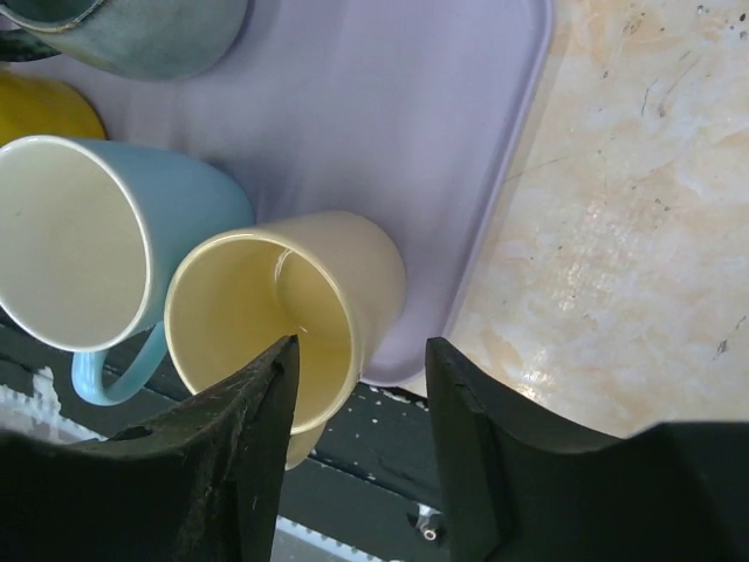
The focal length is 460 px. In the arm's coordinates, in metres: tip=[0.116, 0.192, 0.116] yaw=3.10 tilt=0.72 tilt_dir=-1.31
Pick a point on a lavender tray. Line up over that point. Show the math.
Lavender tray: pixel (380, 110)
Going straight down, the gripper lands at: (381, 325)
Offset right in the picture ≈ -0.019 m
Offset up in the picture ≈ 0.090 m
Picture right, in the arm's axes = (cos(yaw), sin(yaw)) = (cos(3.10), sin(3.10)) = (-0.999, 0.042)
Picture up, in the arm's axes = (-sin(yaw), cos(yaw)) = (-0.042, -0.999)
Move = offset right · picture right + offset up · picture up = -0.019 · (-0.999, 0.042) + 0.090 · (-0.042, -0.999) = (0.015, -0.091) m
Goal = tip + move = (0.116, 0.192) + (0.015, -0.091) = (0.131, 0.101) m
Length of the move = √(0.015² + (-0.091)²) = 0.092 m
Already lined up (within 0.02 m)? 0.092 ≥ 0.02, so no
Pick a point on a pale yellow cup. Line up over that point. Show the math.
Pale yellow cup: pixel (253, 287)
Going straight down, the gripper lands at: (381, 325)
Offset right in the picture ≈ -0.074 m
Offset up in the picture ≈ 0.003 m
Picture right, in the arm's axes = (cos(yaw), sin(yaw)) = (cos(3.10), sin(3.10)) = (-0.999, 0.042)
Picture up, in the arm's axes = (-sin(yaw), cos(yaw)) = (-0.042, -0.999)
Move = offset right · picture right + offset up · picture up = -0.074 · (-0.999, 0.042) + 0.003 · (-0.042, -0.999) = (0.074, -0.006) m
Goal = tip + move = (0.116, 0.192) + (0.074, -0.006) = (0.190, 0.186) m
Length of the move = √(0.074² + (-0.006)²) = 0.074 m
Already lined up (within 0.02 m)? 0.074 ≥ 0.02, so no
